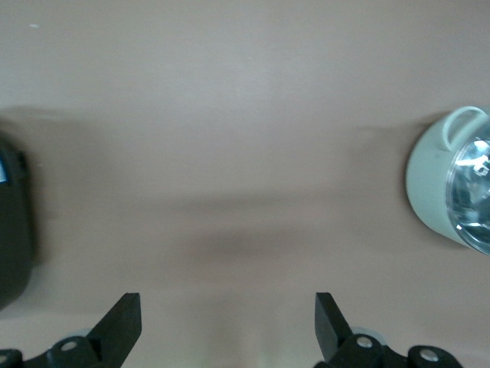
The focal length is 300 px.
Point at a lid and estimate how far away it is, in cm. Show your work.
Position in the image: (468, 218)
Edges: (468, 140), (468, 244)
Size in the image = 244 - 140 = 104 px
True size: about 16.5 cm
Distance = focal length * true size / size in the image = 300 * 16.5 / 104 = 47.6 cm
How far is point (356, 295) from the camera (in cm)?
61.9
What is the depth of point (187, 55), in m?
0.53
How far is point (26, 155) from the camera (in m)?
0.56
